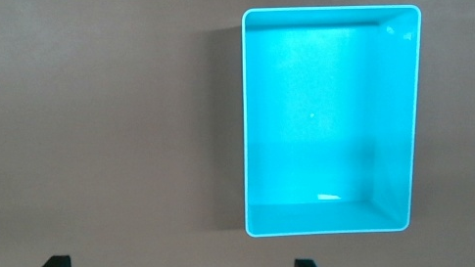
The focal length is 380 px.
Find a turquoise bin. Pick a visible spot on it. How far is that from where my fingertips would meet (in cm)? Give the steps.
Where the fingertips would meet: at (186, 266), depth ≈ 16.4 cm
Turquoise bin: at (331, 70), depth ≈ 60.9 cm
Ahead = object depth − fingertip depth = 60.9 − 16.4 = 44.5 cm
Right of the fingertips ≈ 20.5 cm
Down from the fingertips ≈ -15.3 cm
Straight-line distance = √(ahead² + right² + down²) = √(44.5² + 20.5² + (-15.3)²) = 51.3 cm
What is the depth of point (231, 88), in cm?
61.4
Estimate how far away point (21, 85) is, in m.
0.609
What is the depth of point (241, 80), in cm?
61.2
